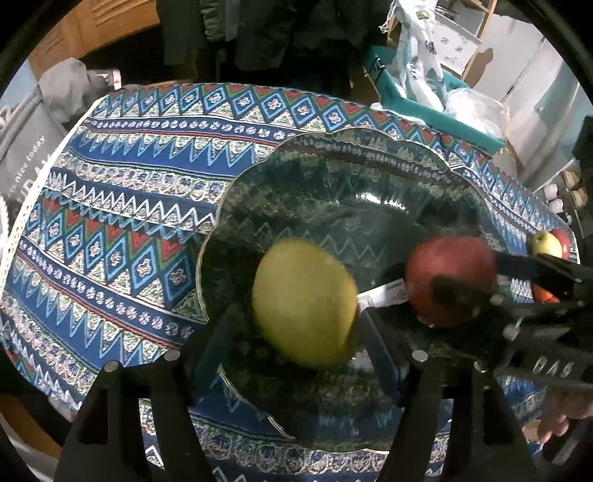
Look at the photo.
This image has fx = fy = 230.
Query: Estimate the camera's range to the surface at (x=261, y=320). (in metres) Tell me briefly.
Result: 0.115 m, roughly.
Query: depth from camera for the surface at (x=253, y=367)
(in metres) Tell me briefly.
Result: Approximately 0.141 m.
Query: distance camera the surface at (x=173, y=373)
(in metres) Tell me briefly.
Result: Roughly 0.063 m.
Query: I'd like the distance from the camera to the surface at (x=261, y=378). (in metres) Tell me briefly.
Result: Depth: 0.137 m.
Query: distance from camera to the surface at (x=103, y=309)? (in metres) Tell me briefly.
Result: Depth: 0.144 m.
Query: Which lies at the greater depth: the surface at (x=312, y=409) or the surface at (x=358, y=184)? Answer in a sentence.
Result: The surface at (x=358, y=184) is the more distant one.
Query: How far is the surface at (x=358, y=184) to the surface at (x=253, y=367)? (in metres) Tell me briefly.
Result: Estimated: 0.169 m.
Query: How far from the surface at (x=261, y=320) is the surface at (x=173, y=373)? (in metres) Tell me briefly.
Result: Straight line: 0.058 m.
